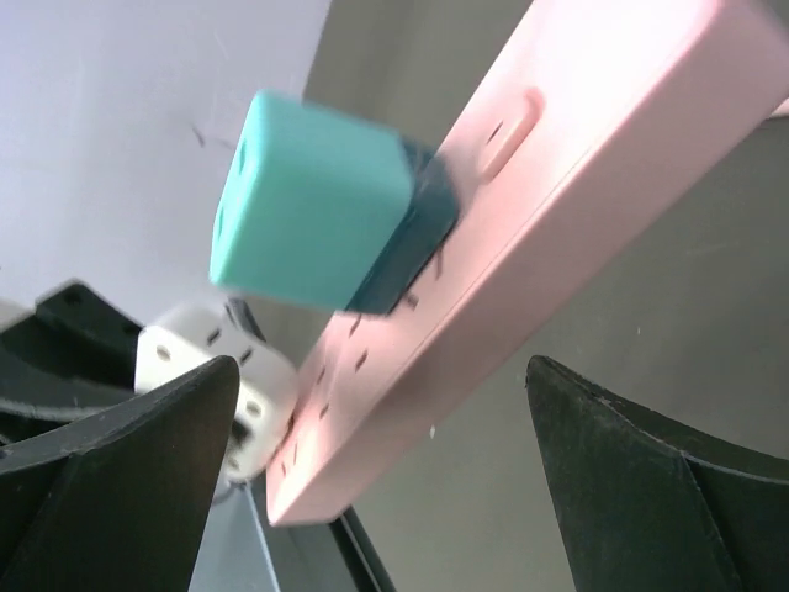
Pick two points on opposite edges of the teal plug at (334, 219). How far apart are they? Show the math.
True size ~ 4.5 cm
Endpoints: (308, 305), (365, 121)
Size in the image = sqrt((365 - 308)**2 + (305 - 121)**2) = 193 px
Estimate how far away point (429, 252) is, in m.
0.11
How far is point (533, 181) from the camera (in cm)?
9.0
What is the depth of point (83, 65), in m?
0.67
